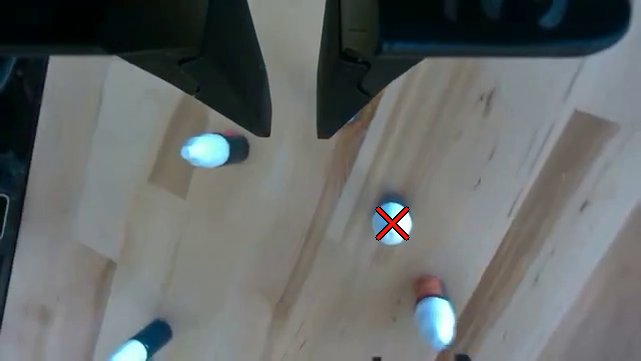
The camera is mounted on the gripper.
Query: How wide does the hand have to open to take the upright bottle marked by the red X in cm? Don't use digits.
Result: two centimetres
